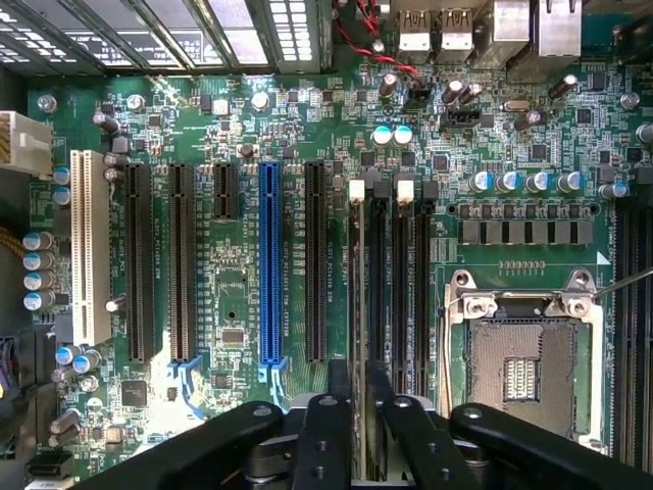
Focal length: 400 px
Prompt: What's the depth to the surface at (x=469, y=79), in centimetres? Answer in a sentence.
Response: The range from the camera to the surface at (x=469, y=79) is 18 cm.

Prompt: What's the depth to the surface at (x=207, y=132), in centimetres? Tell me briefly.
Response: The scene depth at the surface at (x=207, y=132) is 19 cm.

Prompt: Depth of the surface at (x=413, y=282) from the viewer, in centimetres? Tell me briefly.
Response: The depth of the surface at (x=413, y=282) is 18 cm.

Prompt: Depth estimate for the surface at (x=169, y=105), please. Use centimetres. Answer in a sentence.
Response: In this image, the depth of the surface at (x=169, y=105) is roughly 19 cm.

